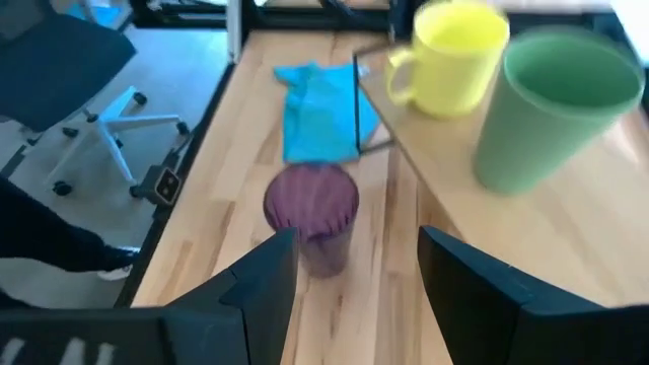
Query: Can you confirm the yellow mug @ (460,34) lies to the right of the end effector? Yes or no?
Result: Yes.
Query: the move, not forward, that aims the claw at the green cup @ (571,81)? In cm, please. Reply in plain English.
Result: Move 17.8 cm to the right and 4.0 cm up to align with the green cup @ (571,81).
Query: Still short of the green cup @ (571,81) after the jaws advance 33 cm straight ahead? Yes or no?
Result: No.
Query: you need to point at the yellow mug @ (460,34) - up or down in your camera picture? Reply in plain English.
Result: Shift up, then it points at the yellow mug @ (460,34).
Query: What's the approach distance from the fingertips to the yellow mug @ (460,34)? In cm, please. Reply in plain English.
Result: Estimated 28.6 cm.
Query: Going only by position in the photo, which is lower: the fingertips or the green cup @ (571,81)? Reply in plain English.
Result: The fingertips are lower in the photo.
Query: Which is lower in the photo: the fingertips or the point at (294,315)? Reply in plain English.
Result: The point at (294,315) is lower in the photo.
